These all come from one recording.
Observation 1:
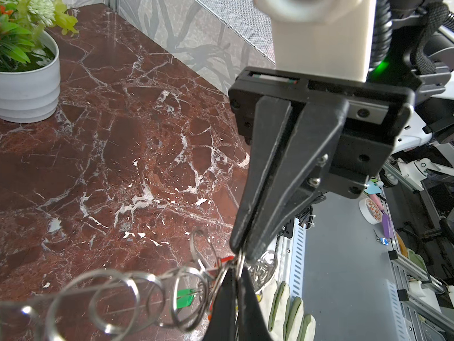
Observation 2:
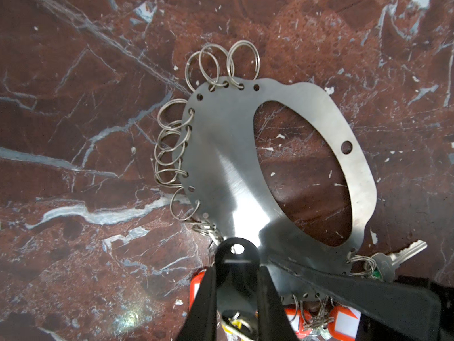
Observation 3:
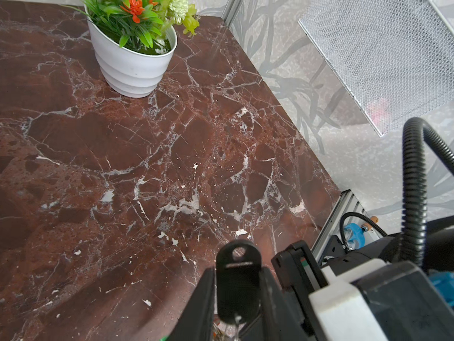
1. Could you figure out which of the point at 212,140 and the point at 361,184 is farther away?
The point at 361,184
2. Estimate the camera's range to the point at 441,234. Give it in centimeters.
12.6 centimeters
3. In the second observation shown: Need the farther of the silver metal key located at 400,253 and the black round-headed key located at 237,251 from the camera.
The silver metal key
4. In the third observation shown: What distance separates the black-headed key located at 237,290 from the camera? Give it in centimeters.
9.2 centimeters
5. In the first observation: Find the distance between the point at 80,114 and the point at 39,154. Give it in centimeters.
10.8 centimeters
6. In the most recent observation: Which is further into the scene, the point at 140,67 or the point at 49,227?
The point at 140,67
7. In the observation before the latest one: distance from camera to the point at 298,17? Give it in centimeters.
11.6 centimeters
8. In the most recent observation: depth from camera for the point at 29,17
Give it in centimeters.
35.8 centimeters
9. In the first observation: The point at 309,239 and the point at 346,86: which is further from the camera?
The point at 309,239
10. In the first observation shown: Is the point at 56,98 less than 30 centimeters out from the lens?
No
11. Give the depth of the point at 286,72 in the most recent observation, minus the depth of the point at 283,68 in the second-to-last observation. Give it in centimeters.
52.8 centimeters
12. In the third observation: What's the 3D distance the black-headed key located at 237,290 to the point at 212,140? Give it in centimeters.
37.7 centimeters
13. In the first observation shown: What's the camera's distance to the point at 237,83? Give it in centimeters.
12.3 centimeters
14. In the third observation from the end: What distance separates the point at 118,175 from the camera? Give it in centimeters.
38.8 centimeters
